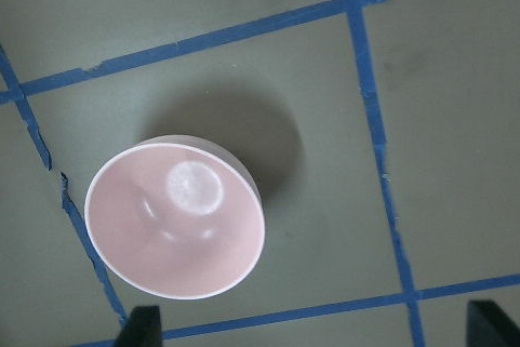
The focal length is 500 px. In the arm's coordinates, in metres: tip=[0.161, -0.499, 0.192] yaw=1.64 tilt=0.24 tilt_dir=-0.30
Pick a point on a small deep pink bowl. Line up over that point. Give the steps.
Small deep pink bowl: at (174, 214)
Going straight down, the gripper lands at: (317, 124)
Gap right in the picture ≈ -0.110 m
Gap up in the picture ≈ -0.077 m
Picture right, in the arm's axes = (cos(yaw), sin(yaw)) = (cos(1.64), sin(1.64)) = (-0.069, 0.998)
Picture up, in the arm's axes = (-sin(yaw), cos(yaw)) = (-0.998, -0.069)
Move = gap right × picture right + gap up × picture up = -0.110 × (-0.069, 0.998) + (-0.077) × (-0.998, -0.069) = (0.084, -0.104) m
Target = tip + move = (0.161, -0.499) + (0.084, -0.104) = (0.245, -0.603) m
Length of the move = √(0.084² + (-0.104)²) = 0.134 m
Lined up before moving (within 0.02 m)? 0.134 ≥ 0.02, so no
